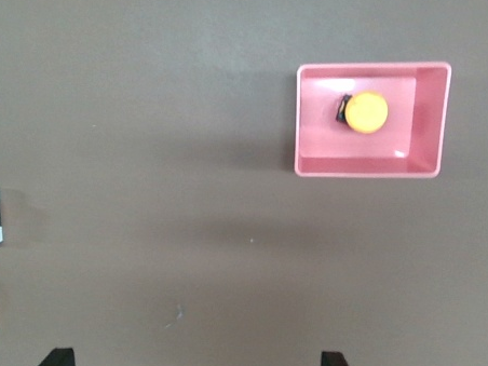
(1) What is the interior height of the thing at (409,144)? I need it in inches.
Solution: 2.6
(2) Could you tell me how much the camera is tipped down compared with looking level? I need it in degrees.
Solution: 79
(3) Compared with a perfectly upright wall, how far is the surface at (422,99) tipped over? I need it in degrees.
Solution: 7
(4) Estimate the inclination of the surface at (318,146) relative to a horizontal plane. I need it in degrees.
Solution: 1
